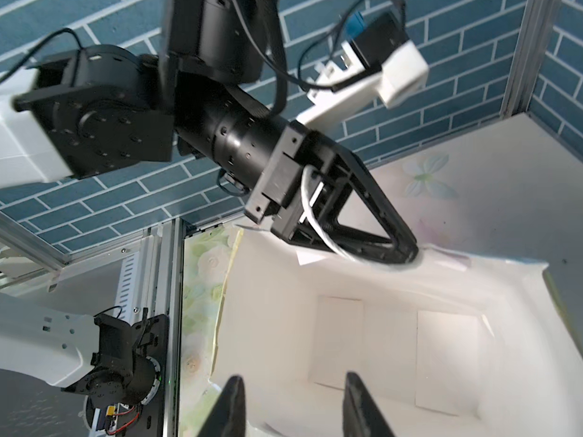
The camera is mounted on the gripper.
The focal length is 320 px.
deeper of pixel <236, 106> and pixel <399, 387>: pixel <399, 387>
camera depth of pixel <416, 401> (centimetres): 40
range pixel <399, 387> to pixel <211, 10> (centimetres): 43
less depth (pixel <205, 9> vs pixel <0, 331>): pixel <205, 9>
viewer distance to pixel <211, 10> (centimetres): 18
